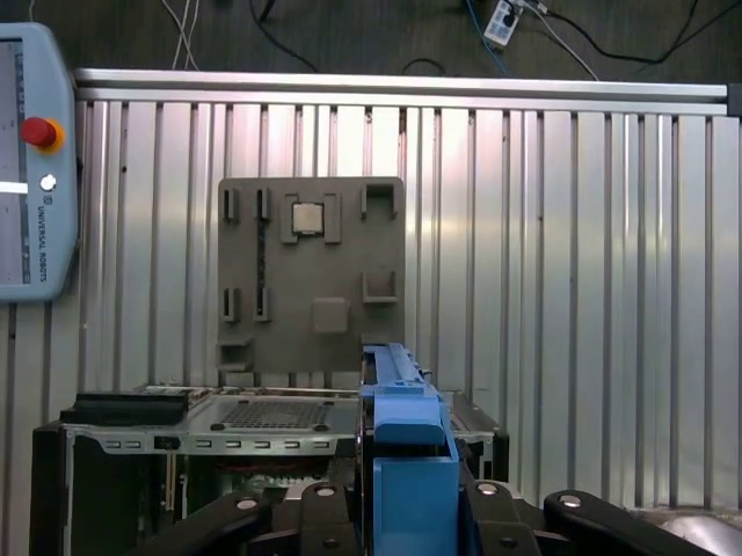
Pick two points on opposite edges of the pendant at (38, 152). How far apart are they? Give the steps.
Physical size ≈ 29.6 cm
Edges: (38, 23), (38, 300)
Apparent size = 300 − 23 = 277 px
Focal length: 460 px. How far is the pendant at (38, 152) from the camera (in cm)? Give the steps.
Depth = focal length × physical size / apparent size = 460 × 29.6 / 277 = 49.2 cm
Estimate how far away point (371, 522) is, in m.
0.116
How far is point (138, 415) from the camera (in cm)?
36.5
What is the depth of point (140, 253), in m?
0.521
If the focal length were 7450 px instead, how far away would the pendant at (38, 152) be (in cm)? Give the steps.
Depth = focal length × physical size / apparent size = 7450 × 29.6 / 277 = 796.1 cm
